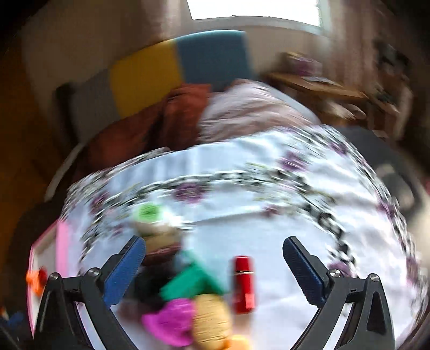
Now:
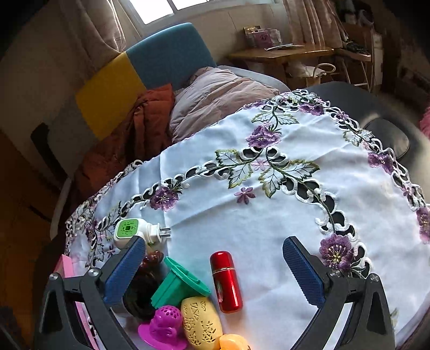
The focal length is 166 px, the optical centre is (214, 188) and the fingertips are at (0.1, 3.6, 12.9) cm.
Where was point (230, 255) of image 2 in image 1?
[253, 261]
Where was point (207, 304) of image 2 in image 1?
[219, 304]
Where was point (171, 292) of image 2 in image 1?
[187, 285]
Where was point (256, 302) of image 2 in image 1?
[266, 308]
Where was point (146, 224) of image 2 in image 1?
[167, 214]
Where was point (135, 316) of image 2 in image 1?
[143, 302]
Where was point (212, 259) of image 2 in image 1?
[235, 261]
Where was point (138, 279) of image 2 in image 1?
[152, 268]
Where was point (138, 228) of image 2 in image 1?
[158, 216]
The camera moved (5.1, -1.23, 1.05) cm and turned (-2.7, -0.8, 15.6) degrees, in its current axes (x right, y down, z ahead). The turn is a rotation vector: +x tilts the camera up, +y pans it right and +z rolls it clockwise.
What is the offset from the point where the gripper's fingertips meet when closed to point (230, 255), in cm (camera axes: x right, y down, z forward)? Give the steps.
Match in image 1: (253, 261)
Lens distortion: too large to triangulate
Depth ≈ 17.7 cm
Right of the camera ≈ 1.9 cm
Down from the camera ≈ 7.7 cm
From the fingertips = (right, down, depth) - fingertips = (1.9, 7.7, 17.7) - (0.1, 3.6, 12.9) = (1.8, 4.1, 4.8) cm
If I closed now, would that point be between the fingertips? no
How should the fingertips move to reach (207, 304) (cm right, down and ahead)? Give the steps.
Match in image 1: (219, 304)
Lens distortion: too large to triangulate
Depth ≈ 14.7 cm
Right of the camera ≈ -0.7 cm
Down from the camera ≈ 12.6 cm
From the fingertips = (right, down, depth) - fingertips = (-0.7, 12.6, 14.7) - (0.1, 3.6, 12.9) = (-0.8, 9.0, 1.8) cm
If I closed now, would that point be between the fingertips? no
